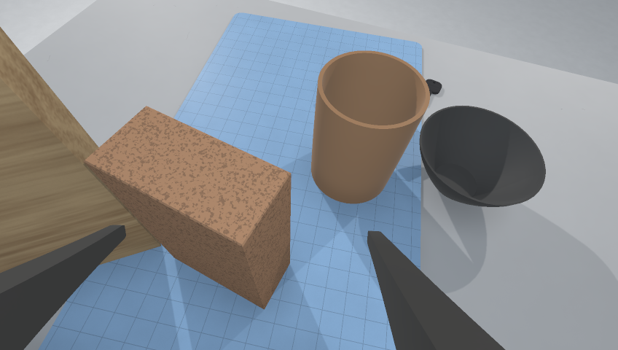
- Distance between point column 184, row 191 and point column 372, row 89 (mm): 231
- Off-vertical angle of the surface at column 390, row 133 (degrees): 0
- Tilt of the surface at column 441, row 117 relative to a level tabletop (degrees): 68
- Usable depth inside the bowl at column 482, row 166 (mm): 60
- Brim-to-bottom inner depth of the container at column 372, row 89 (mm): 126
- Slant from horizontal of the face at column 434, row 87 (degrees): 1
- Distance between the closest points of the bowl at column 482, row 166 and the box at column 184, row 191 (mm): 154
